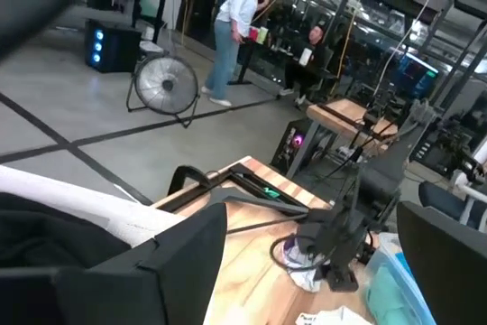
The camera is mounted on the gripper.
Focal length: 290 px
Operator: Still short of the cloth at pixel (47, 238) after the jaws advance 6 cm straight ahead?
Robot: Yes.
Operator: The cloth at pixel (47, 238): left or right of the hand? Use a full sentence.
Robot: For alignment with the cloth at pixel (47, 238), the direction of travel is left.
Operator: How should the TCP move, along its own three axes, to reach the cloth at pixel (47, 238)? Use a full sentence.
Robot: The fingertips will meet the cloth at pixel (47, 238) after a gripper-frame move of 22.8 cm left, 9.5 cm down and 12.4 cm forward.
